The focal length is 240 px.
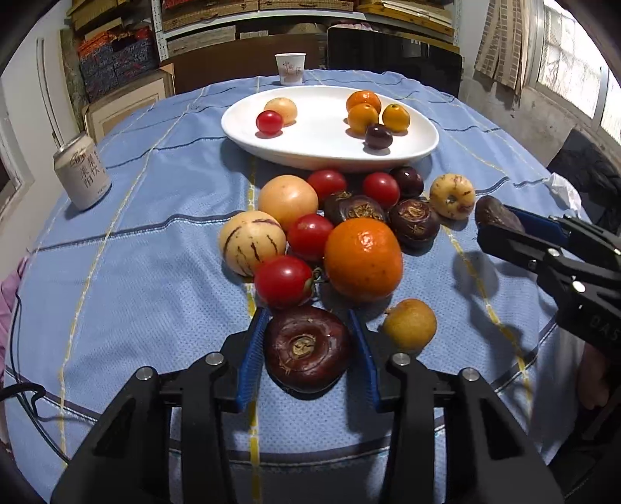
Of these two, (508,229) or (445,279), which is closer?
(508,229)

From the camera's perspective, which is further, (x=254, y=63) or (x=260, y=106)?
(x=254, y=63)

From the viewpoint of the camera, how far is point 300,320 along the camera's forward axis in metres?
0.108

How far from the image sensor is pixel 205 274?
147 mm

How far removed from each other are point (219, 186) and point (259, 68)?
126.2 centimetres

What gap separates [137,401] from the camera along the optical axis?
0.049 m

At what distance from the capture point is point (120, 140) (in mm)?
322

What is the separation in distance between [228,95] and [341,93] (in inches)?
11.02

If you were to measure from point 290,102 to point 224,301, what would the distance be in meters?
0.251

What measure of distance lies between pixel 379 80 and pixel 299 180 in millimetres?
618

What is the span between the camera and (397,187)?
17.4 centimetres

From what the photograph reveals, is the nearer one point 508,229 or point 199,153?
point 508,229

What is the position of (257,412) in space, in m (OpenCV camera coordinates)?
(-0.024, 0.077, 0.097)

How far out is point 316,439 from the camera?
0.088 metres

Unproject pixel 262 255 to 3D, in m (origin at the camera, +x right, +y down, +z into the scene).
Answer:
(-0.025, 0.000, 0.132)

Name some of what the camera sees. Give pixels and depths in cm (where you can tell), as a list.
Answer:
- blue striped cloth [155,271]: 14.9 cm
- water chestnut [307,348]
- white plate [419,134]: 24.7 cm
- small yellow-brown fruit [410,323]: 10.4 cm
- paper cup [290,69]: 42.7 cm
- drink can [81,170]

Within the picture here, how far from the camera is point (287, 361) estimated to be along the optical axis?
0.318ft

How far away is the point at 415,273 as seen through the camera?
0.482ft
